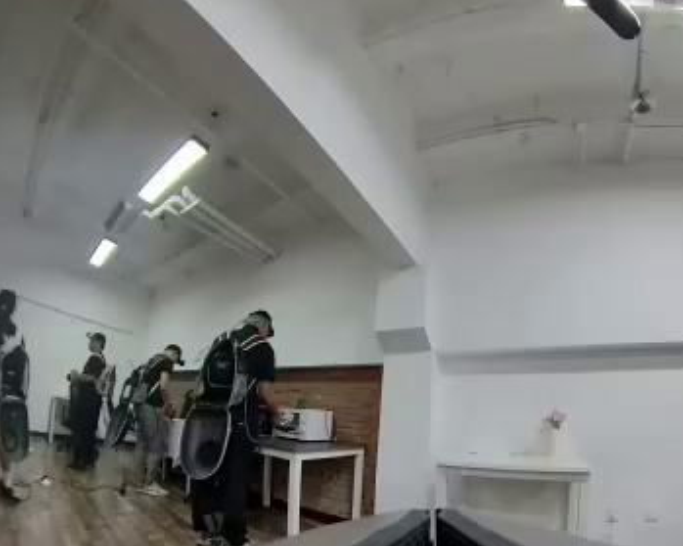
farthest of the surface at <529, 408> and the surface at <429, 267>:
The surface at <429, 267>
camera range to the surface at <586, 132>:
1.84 m
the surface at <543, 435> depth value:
1.41 m
